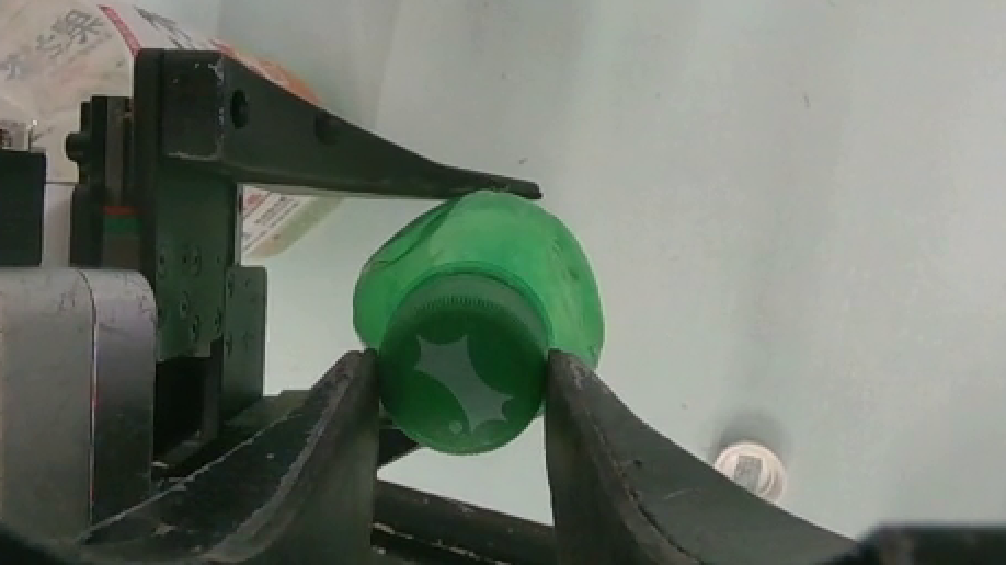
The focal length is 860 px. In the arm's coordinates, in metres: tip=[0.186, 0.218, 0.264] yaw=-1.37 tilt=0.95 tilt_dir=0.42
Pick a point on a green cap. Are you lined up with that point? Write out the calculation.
Green cap: at (465, 347)
Going straight down, the gripper lands at: (460, 373)
Offset right in the picture: about 0.001 m
Offset up in the picture: about 0.004 m
Picture right, in the arm's axes = (cos(yaw), sin(yaw)) = (cos(-1.37), sin(-1.37)) = (0.199, -0.980)
Picture up, in the arm's axes = (-sin(yaw), cos(yaw)) = (0.980, 0.199)
Move = offset right * picture right + offset up * picture up = 0.001 * (0.199, -0.980) + 0.004 * (0.980, 0.199) = (0.004, 0.000) m
Goal = tip + move = (0.186, 0.218) + (0.004, 0.000) = (0.190, 0.218) m
Distance to move = sqrt(0.004^2 + 0.000^2) = 0.004 m
Lined up (within 0.02 m)? 0.004 < 0.02, so yes
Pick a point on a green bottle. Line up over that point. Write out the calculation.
Green bottle: at (481, 287)
Going straight down, the gripper lands at: (460, 373)
Offset right in the picture: about 0.003 m
Offset up in the picture: about 0.015 m
Picture right, in the arm's axes = (cos(yaw), sin(yaw)) = (cos(-1.37), sin(-1.37)) = (0.199, -0.980)
Picture up, in the arm's axes = (-sin(yaw), cos(yaw)) = (0.980, 0.199)
Move = offset right * picture right + offset up * picture up = 0.003 * (0.199, -0.980) + 0.015 * (0.980, 0.199) = (0.015, 0.000) m
Goal = tip + move = (0.186, 0.218) + (0.015, 0.000) = (0.201, 0.218) m
Distance to move = sqrt(0.015^2 + 0.000^2) = 0.015 m
Lined up already (within 0.02 m)? 0.015 < 0.02, so yes
